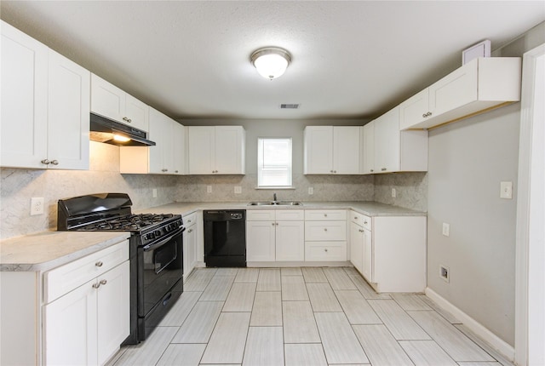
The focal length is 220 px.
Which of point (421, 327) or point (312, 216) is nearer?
point (421, 327)

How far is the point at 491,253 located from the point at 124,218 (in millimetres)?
3328

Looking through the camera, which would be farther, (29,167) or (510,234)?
(510,234)

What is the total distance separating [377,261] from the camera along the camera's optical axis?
2584 mm

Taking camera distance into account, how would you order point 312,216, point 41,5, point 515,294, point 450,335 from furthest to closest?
1. point 312,216
2. point 450,335
3. point 515,294
4. point 41,5

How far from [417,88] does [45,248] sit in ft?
11.8

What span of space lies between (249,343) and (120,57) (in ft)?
8.60

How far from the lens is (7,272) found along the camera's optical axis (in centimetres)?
109

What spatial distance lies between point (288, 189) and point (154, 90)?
246cm

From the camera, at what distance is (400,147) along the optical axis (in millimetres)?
2580

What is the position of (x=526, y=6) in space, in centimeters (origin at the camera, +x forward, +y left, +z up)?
(135, -153, 107)

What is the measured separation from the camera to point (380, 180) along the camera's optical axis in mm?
3799

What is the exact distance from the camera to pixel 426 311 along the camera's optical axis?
2242 mm

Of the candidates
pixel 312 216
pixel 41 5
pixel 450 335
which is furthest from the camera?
pixel 312 216

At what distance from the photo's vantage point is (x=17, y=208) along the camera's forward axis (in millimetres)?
1561

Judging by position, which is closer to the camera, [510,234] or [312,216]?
[510,234]

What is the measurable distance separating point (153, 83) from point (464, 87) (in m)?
2.89

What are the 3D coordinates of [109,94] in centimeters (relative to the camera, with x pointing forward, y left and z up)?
(198, 145, 79)

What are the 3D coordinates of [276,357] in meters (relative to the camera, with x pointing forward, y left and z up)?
(1.66, -0.03, -1.29)

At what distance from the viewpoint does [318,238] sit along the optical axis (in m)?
3.30

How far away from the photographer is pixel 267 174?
159 inches

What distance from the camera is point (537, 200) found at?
1.50 metres

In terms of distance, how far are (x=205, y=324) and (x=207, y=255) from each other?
1.33 m
